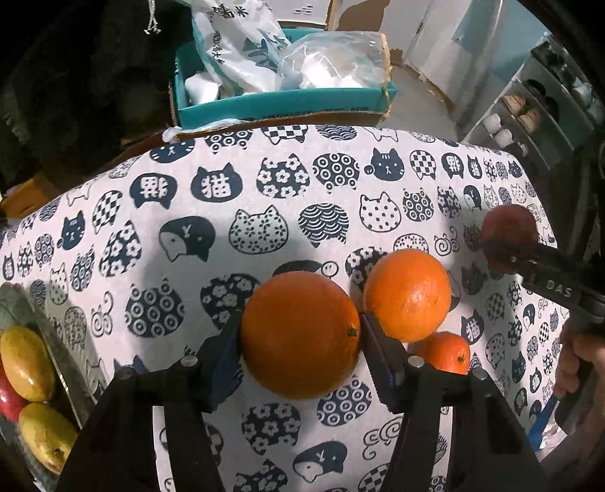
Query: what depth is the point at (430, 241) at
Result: 7.6 inches
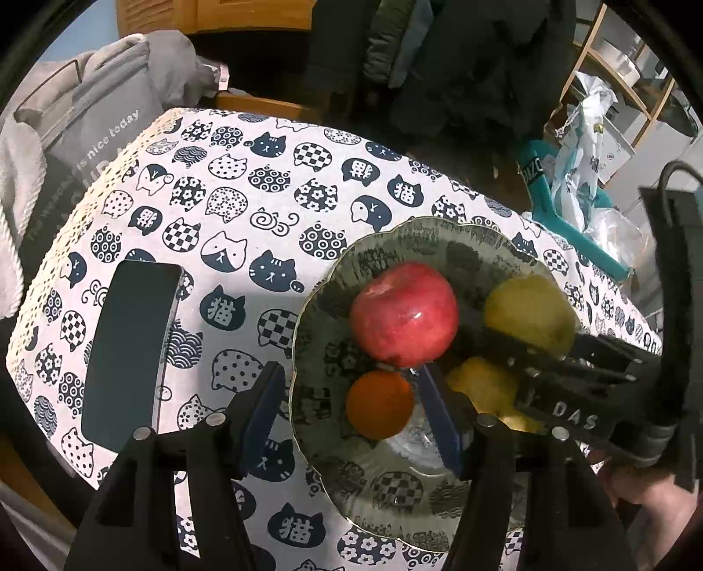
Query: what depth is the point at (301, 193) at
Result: 9.4 inches
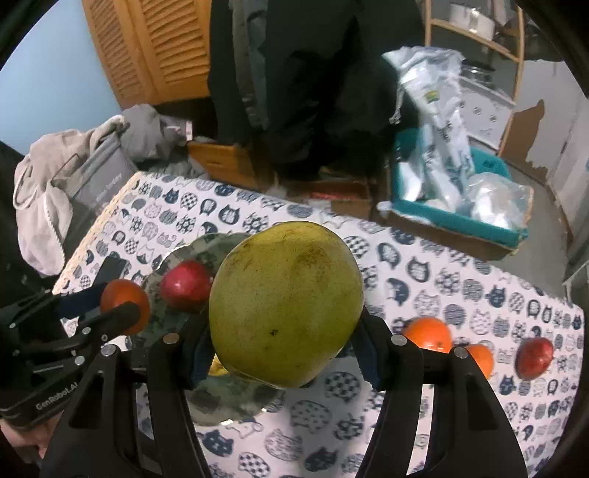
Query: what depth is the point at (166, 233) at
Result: 14.9 inches
